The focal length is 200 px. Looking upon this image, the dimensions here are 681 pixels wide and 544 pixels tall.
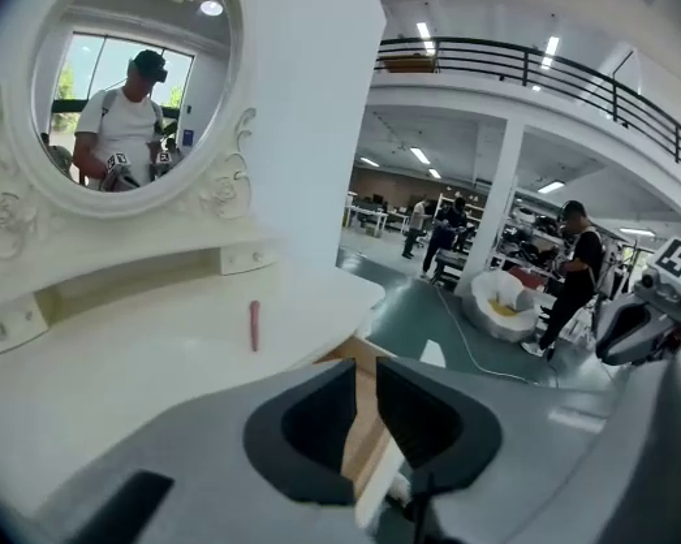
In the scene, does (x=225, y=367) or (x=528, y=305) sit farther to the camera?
(x=528, y=305)

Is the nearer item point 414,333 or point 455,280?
point 414,333

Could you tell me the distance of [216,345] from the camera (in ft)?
0.904

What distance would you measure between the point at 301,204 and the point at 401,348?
1.333 meters

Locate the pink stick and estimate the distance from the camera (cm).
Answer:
[254,326], 33.0 cm

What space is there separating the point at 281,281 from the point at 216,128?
42.9 centimetres

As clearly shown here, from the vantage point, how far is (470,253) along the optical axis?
2.356m

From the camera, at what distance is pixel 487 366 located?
1370 millimetres

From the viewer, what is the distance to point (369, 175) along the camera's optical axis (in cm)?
514.3

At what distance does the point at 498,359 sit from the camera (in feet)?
4.756

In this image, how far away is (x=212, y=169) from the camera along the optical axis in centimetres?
43.4

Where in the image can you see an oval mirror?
[132, 93]

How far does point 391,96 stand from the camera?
227.5 centimetres

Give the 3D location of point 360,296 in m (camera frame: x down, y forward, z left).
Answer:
(0.063, 0.507, -0.051)

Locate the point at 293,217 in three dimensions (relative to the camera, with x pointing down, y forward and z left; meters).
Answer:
(-0.223, 0.792, 0.196)

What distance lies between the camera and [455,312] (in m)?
2.185

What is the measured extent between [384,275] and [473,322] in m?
1.424

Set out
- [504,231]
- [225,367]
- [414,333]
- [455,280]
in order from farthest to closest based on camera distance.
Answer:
[455,280] → [504,231] → [414,333] → [225,367]

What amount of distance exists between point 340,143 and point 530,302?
287.2 centimetres
